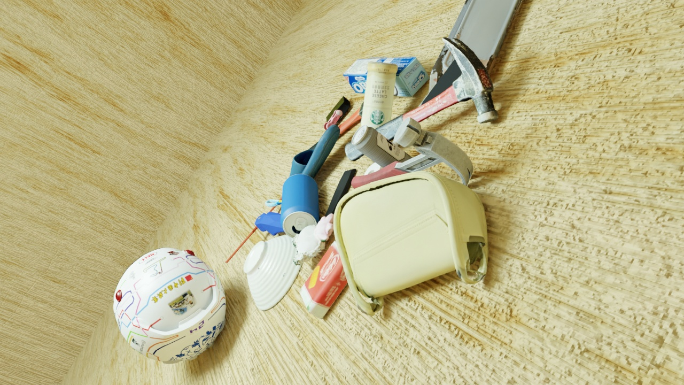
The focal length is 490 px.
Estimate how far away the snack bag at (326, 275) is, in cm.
81.4
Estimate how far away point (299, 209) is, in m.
0.997
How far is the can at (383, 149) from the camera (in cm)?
81.4
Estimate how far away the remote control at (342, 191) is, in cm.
98.8
